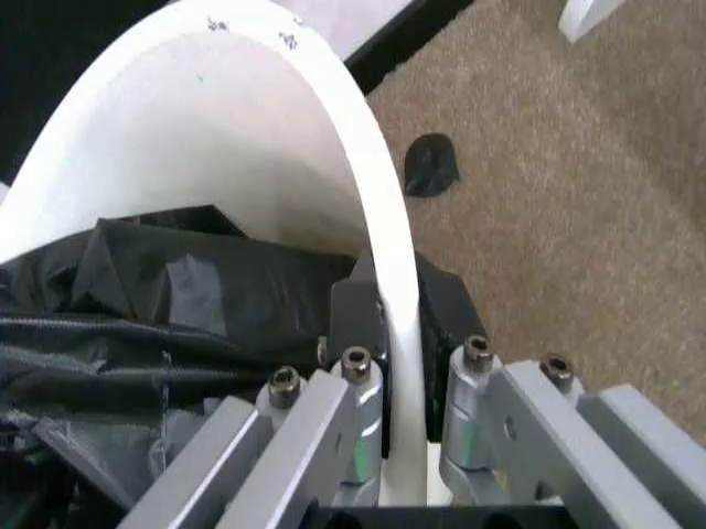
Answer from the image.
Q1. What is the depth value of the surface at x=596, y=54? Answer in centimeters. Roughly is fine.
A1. Close to 38 centimeters.

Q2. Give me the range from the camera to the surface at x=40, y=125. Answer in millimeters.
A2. 282 millimeters, roughly.

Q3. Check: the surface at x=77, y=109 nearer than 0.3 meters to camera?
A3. yes

